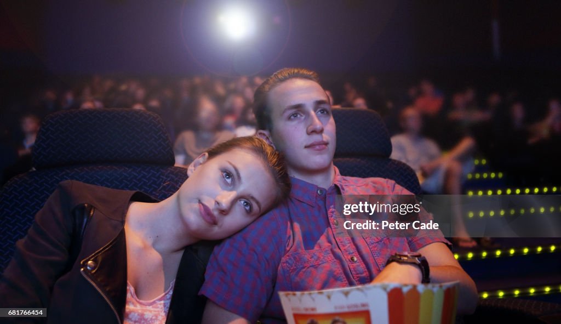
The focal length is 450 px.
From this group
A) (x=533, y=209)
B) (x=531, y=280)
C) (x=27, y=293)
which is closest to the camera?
(x=27, y=293)

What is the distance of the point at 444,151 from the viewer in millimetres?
4805

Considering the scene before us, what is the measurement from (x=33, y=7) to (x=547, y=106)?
5.75 metres

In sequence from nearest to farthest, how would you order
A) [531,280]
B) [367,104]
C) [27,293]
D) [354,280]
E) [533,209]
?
[27,293]
[354,280]
[531,280]
[533,209]
[367,104]

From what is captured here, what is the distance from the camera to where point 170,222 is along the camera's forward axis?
46.5 inches

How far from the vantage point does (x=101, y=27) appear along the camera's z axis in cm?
438

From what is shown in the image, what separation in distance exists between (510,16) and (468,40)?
1.70ft

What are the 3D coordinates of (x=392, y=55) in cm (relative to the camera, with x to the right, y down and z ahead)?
(131, -125, 528)

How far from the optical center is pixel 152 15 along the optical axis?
4527 mm

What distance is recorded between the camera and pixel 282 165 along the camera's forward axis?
1237mm

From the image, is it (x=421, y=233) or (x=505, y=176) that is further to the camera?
(x=505, y=176)

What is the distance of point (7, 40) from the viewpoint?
160 inches

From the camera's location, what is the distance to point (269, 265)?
114 cm

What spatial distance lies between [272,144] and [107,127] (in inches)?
20.1

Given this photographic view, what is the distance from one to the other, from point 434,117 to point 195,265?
15.3ft

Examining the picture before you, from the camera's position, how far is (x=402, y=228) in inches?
50.7

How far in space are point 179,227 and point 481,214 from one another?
8.66 ft

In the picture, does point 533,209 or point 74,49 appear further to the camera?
point 74,49

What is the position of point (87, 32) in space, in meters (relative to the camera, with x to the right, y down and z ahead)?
(-1.86, -1.24, 4.33)

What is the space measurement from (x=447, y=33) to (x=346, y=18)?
4.47ft

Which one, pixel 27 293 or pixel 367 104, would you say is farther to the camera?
pixel 367 104

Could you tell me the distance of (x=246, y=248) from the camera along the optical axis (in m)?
1.15

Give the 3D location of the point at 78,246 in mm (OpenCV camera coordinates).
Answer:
(-493, 206, 1098)
